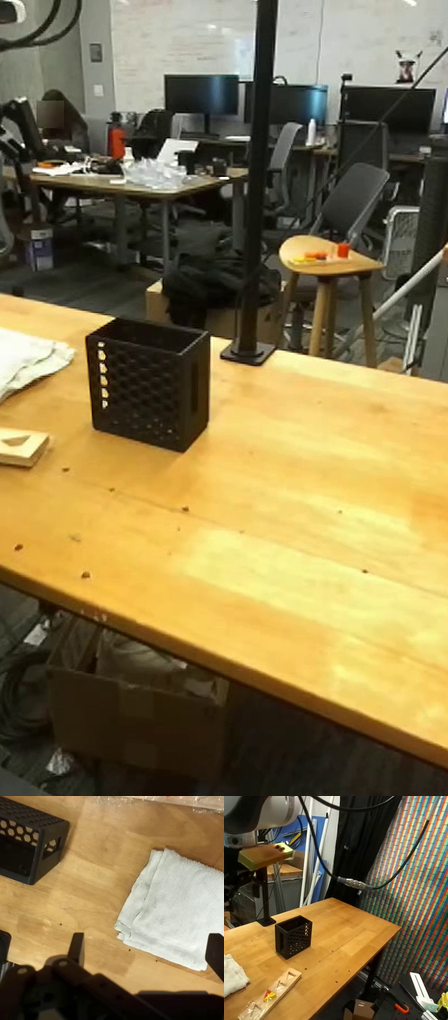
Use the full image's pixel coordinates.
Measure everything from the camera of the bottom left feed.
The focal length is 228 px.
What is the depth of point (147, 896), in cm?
43.9
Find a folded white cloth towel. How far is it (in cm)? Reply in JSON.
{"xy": [190, 905], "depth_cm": 43.6}
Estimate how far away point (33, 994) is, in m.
0.106
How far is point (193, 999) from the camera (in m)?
0.093
